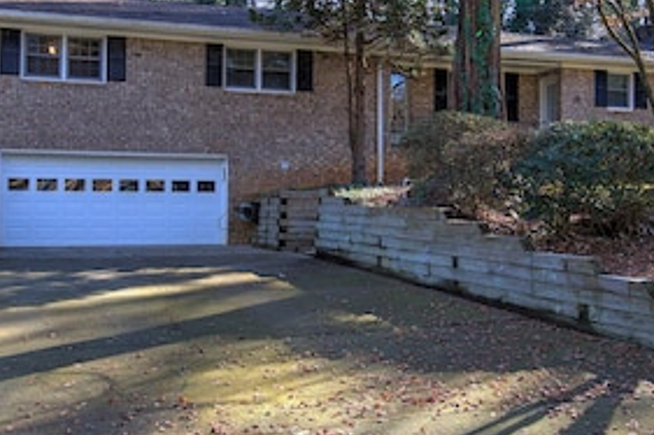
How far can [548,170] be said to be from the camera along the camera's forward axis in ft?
28.2

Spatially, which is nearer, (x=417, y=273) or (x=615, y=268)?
(x=615, y=268)

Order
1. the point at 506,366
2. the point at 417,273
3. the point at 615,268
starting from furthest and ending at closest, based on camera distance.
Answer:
1. the point at 417,273
2. the point at 615,268
3. the point at 506,366

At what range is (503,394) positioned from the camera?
5.55m

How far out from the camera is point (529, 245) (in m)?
8.54

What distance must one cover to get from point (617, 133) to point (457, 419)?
4.89m

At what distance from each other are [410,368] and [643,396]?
1651mm

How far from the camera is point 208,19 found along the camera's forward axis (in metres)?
16.4

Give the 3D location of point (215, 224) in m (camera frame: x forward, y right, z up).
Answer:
(16.24, -2.19, -0.12)

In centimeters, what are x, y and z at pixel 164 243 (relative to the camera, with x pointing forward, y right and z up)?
(1582, -312, -47)

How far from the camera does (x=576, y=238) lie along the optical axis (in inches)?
353

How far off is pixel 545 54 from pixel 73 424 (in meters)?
15.3

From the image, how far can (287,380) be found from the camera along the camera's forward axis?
5867 millimetres

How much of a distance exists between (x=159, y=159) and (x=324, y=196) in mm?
4036

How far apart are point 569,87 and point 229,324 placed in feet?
43.8

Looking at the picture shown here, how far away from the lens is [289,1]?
1496 centimetres

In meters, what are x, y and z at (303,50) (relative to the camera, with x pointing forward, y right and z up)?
(16.67, -0.47, 3.45)

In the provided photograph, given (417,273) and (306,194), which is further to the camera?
(306,194)

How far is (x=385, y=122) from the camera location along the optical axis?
682 inches

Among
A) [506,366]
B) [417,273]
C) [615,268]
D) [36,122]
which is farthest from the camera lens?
[36,122]

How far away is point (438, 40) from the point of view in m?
15.8

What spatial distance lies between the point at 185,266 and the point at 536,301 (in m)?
5.86

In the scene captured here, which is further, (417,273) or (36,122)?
(36,122)
